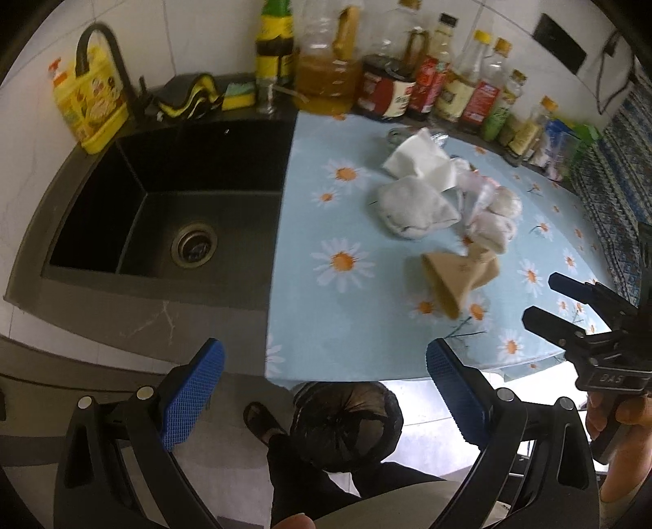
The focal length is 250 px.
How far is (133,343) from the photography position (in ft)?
0.68

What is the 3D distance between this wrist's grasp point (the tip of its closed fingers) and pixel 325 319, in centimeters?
11.4

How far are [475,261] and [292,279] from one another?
0.19m

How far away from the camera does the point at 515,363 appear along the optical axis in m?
0.24

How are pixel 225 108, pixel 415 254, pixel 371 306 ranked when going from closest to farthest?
1. pixel 371 306
2. pixel 415 254
3. pixel 225 108

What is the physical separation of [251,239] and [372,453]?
569 mm

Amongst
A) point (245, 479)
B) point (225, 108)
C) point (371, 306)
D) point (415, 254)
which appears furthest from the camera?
point (245, 479)

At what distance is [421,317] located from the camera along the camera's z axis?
25.5 cm

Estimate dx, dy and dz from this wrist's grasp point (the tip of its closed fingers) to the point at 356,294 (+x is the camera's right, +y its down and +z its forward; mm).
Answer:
(30, -11, 127)

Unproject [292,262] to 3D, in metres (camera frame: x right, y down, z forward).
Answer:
(-0.036, -0.010, 0.263)

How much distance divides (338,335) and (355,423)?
500 mm

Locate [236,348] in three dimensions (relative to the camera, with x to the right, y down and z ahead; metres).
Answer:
(-0.087, 0.073, 0.223)

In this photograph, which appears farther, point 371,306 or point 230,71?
point 230,71

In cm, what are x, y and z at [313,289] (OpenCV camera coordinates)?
(-1.4, 1.8, 25.4)

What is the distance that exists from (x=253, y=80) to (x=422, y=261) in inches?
18.20

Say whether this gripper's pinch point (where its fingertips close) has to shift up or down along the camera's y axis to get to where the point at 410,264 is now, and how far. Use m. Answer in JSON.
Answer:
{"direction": "up", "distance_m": 0.043}

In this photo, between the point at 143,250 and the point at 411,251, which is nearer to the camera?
the point at 411,251

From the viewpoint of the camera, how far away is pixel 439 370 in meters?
0.10

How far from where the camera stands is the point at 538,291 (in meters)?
0.29

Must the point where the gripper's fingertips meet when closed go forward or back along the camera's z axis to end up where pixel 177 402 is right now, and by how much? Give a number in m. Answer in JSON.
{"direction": "back", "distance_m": 0.065}

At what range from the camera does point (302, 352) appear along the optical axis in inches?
8.98

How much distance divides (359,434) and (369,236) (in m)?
0.55

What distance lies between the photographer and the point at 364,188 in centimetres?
32.0

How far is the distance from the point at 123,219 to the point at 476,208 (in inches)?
26.37

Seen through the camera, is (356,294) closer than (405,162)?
Yes

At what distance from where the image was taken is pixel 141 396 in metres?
0.06

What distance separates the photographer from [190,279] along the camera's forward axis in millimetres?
443
